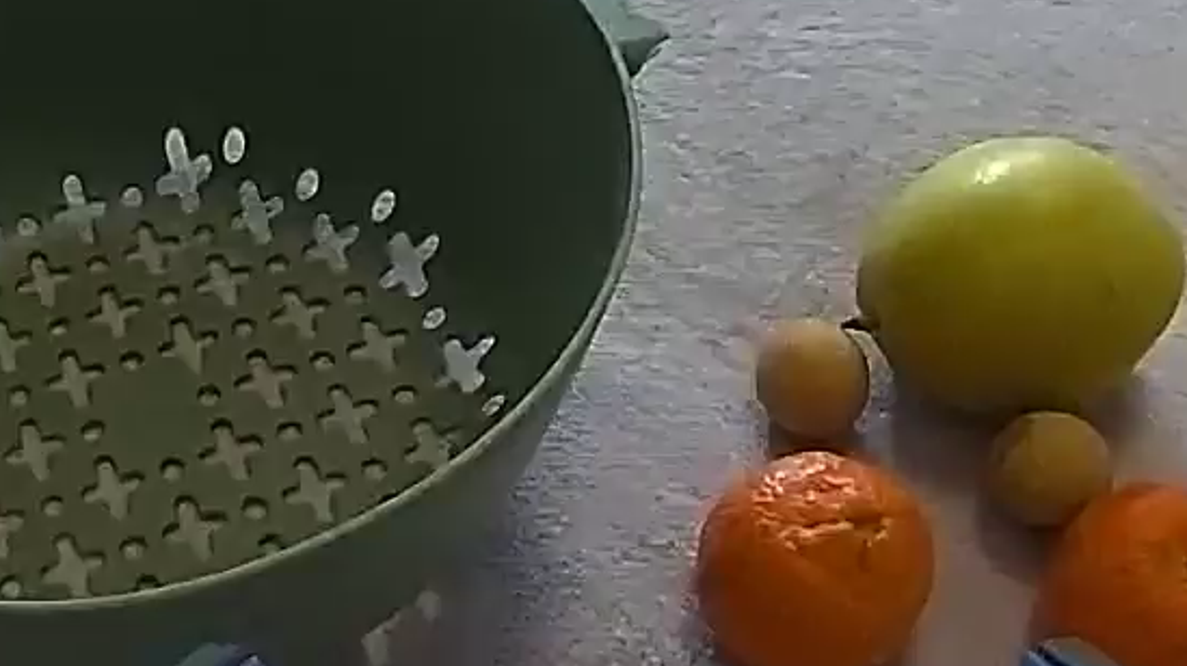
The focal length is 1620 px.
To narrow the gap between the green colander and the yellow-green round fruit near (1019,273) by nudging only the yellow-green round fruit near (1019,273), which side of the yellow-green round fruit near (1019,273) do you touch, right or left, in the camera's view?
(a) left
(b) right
(b) right
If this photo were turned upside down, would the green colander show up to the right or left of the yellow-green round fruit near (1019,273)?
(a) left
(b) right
(b) right
